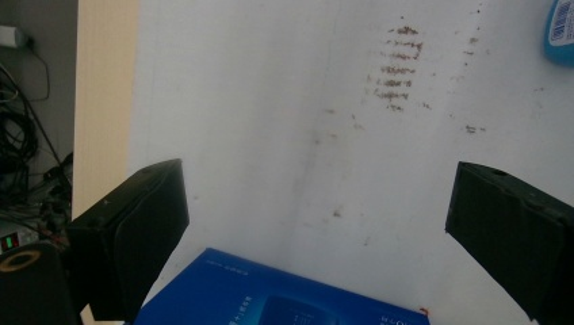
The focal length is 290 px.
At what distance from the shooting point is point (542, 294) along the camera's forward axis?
0.202 ft

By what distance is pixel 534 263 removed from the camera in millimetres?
63

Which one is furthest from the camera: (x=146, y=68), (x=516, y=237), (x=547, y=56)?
(x=146, y=68)

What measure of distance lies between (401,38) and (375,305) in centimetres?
25.7

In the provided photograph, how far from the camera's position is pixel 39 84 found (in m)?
1.13

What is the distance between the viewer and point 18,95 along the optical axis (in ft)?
3.75

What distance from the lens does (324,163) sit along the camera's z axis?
0.29 m

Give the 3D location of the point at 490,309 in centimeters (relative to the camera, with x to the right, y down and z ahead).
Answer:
(20.0, 14.4, 28.3)

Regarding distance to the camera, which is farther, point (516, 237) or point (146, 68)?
point (146, 68)

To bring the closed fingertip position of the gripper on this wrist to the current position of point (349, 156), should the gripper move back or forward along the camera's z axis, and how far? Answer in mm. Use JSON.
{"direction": "forward", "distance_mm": 172}

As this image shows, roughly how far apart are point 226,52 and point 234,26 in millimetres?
25

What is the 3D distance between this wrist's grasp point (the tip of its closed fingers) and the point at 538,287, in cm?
6.9

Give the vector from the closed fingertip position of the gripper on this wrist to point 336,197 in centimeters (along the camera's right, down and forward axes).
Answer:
(4.0, 2.8, 18.2)

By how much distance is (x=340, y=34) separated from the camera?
0.873ft

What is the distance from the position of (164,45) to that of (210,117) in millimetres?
88

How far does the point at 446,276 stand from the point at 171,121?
324 millimetres

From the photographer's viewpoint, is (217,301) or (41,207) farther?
(41,207)

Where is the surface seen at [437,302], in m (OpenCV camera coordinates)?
(0.153, 0.141, 0.293)

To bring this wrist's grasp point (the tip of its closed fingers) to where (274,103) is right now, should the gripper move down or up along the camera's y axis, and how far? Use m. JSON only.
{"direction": "up", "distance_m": 0.064}

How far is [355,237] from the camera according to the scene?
298mm

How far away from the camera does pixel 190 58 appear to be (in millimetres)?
300

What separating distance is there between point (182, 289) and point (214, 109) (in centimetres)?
17.5

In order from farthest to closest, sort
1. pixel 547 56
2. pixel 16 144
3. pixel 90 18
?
pixel 16 144, pixel 90 18, pixel 547 56

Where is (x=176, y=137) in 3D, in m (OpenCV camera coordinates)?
(-0.119, -0.027, 0.319)

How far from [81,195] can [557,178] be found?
52.5 centimetres

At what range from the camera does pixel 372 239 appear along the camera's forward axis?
0.29 m
